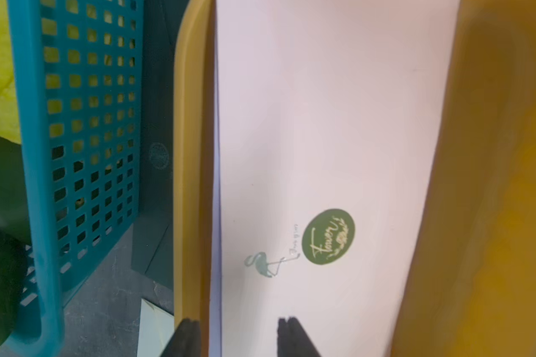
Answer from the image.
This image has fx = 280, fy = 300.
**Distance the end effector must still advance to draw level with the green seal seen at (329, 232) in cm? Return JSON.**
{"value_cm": 5.4}

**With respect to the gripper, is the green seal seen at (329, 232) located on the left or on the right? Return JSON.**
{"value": "right"}

